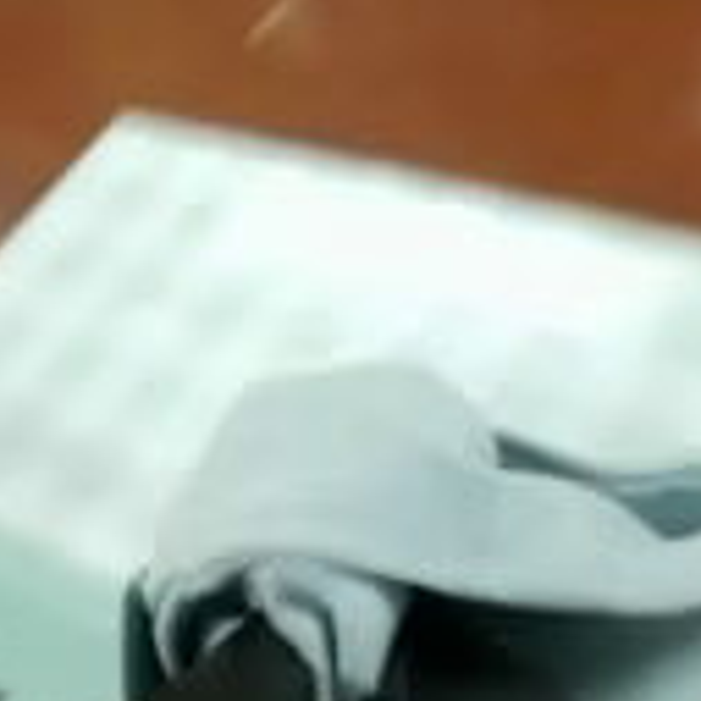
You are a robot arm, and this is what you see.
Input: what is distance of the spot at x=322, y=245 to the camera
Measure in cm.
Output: 85.3
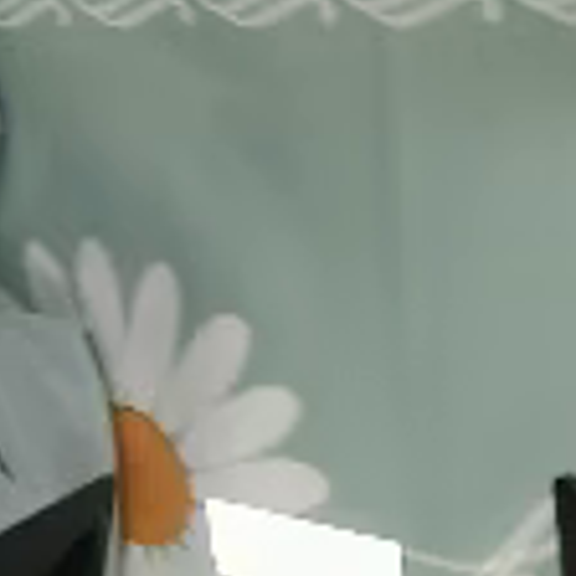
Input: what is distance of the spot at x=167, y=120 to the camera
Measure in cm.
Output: 26.9
